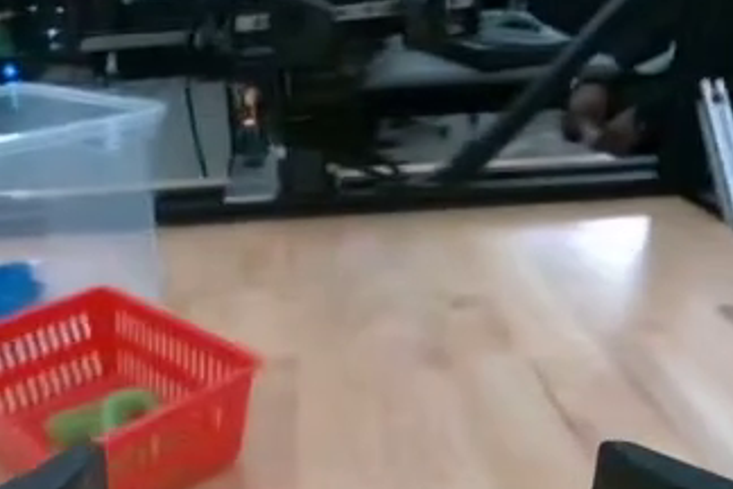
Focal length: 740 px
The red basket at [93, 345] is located 34.1 cm from the end effector's fingertips.
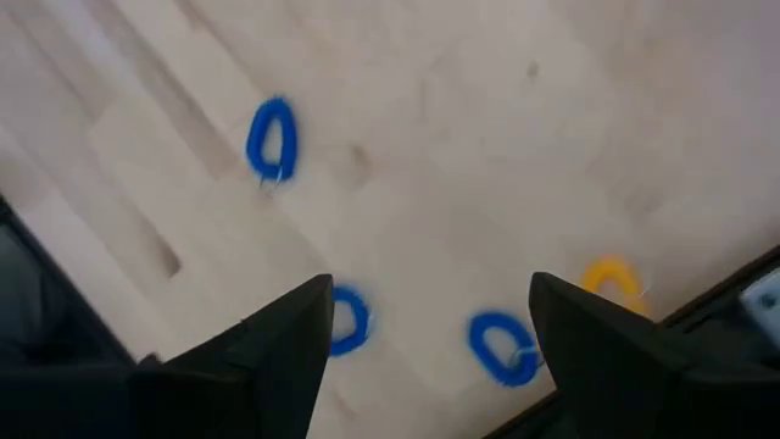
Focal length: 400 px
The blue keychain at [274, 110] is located 22.8 cm from the end effector's fingertips.
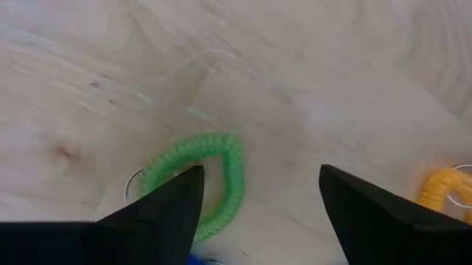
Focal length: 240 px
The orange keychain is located 11.2 cm from the end effector's fingertips.
